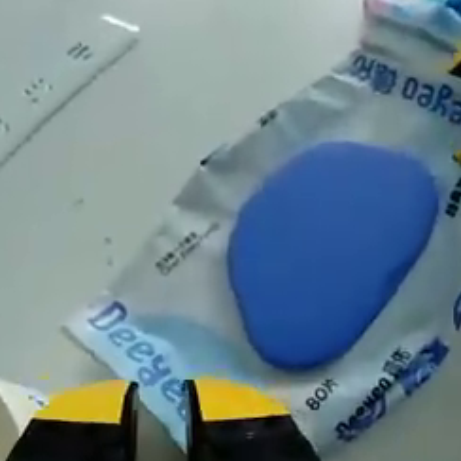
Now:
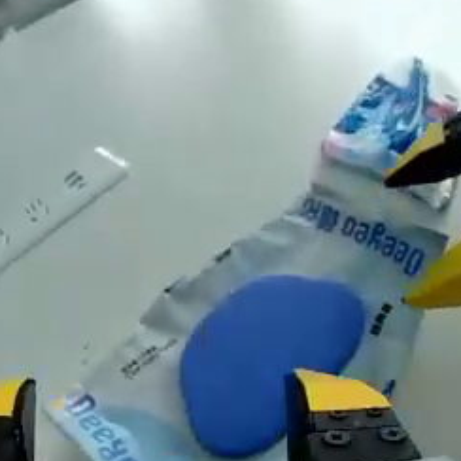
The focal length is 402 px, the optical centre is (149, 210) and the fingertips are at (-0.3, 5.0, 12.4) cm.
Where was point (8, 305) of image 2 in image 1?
[14, 202]
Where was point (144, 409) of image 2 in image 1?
[187, 314]
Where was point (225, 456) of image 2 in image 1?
[291, 368]
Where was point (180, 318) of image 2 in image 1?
[221, 195]
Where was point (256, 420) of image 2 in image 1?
[326, 323]
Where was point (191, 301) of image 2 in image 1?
[234, 172]
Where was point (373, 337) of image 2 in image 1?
[449, 218]
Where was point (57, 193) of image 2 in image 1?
[60, 68]
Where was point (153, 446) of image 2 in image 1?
[202, 362]
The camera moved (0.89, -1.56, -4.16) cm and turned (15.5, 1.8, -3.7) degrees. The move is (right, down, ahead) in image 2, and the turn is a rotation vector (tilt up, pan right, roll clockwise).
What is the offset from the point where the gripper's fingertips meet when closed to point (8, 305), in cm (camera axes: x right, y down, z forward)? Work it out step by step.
In image 1: (14, 202)
Lens distortion: too large to triangulate
Estimated depth ~ 26.8 cm
Right of the camera ~ -10.0 cm
Down from the camera ~ 6.7 cm
Offset = (right, down, depth) - fingertips = (-10.0, 6.7, 26.8) - (-0.3, 5.0, 12.4) = (-9.7, 1.7, 14.4) cm
Would closing now pinch that exact spot? no
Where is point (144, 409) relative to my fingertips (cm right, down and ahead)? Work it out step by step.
In image 1: (187, 314)
Lens distortion: too large to triangulate
Estimated depth ~ 18.1 cm
Right of the camera ~ -0.3 cm
Down from the camera ~ 9.8 cm
Offset = (right, down, depth) - fingertips = (-0.3, 9.8, 18.1) - (-0.3, 5.0, 12.4) = (0.0, 4.8, 5.7) cm
Would closing now pinch that exact spot? no
